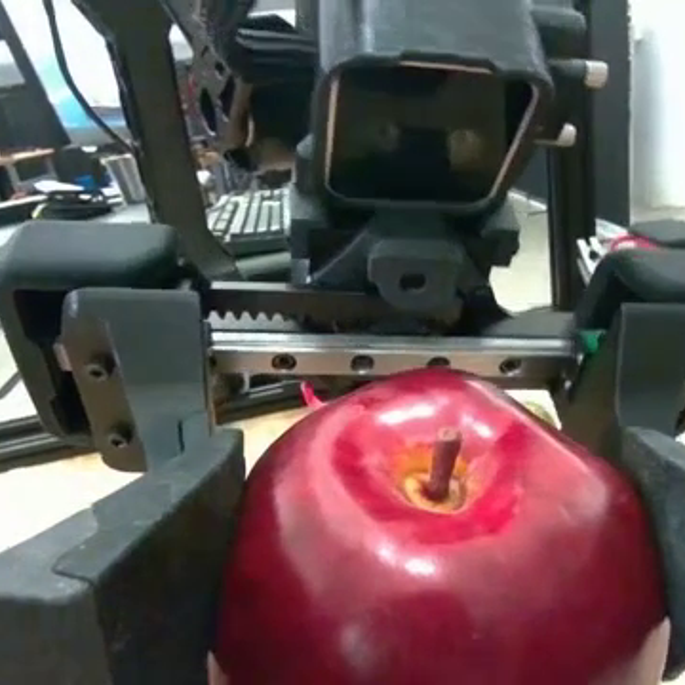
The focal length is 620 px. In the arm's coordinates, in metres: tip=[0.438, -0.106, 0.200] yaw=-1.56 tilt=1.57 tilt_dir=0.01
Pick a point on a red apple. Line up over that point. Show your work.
Red apple: at (444, 558)
Going straight down, the gripper lands at: (437, 455)
Offset right in the picture: about -0.001 m
Offset up in the picture: about -0.032 m
Picture right, in the arm's axes = (cos(yaw), sin(yaw)) = (cos(-1.56), sin(-1.56)) = (0.011, -1.000)
Picture up, in the arm's axes = (-sin(yaw), cos(yaw)) = (1.000, 0.011)
Move = offset right * picture right + offset up * picture up = -0.001 * (0.011, -1.000) + (-0.032) * (1.000, 0.011) = (-0.032, 0.001) m
New position = tip + move = (0.438, -0.106) + (-0.032, 0.001) = (0.406, -0.105) m
Length of the move = sqrt((-0.032)^2 + 0.001^2) = 0.032 m
Lined up already (within 0.02 m)? 0.032 >= 0.02, so no
